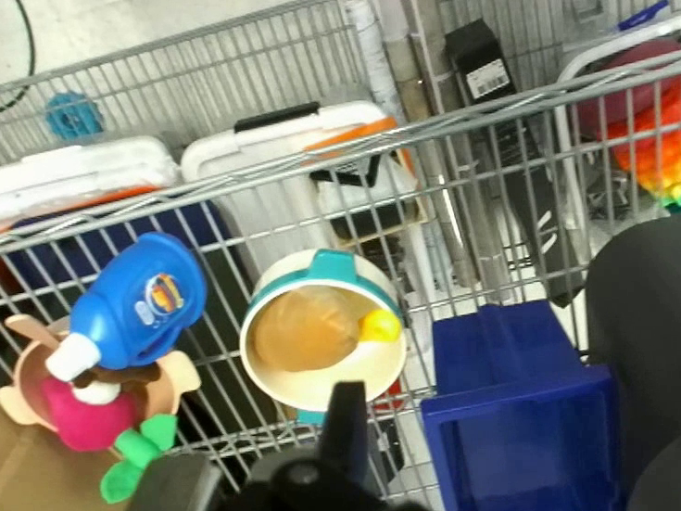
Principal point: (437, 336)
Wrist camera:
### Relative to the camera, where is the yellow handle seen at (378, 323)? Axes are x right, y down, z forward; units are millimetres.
(-39, -8, 494)

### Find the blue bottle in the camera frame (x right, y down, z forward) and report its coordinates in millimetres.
(-199, -18, 464)

